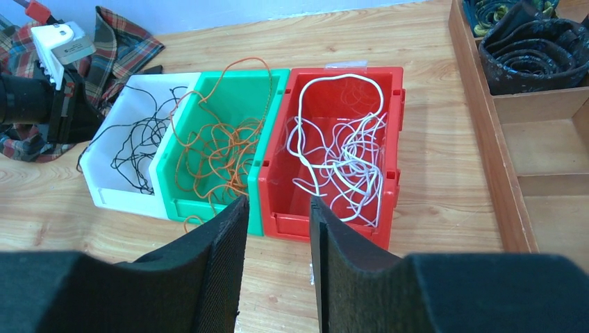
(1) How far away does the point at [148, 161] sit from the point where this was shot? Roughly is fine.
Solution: 44 centimeters
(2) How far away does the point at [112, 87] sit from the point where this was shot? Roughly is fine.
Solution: 54 centimeters
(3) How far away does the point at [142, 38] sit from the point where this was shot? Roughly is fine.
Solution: 60 centimeters
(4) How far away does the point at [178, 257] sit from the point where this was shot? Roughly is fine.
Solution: 7 centimeters
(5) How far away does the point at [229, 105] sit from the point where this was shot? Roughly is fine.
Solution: 40 centimeters
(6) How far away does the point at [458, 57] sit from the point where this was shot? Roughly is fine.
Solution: 37 centimeters
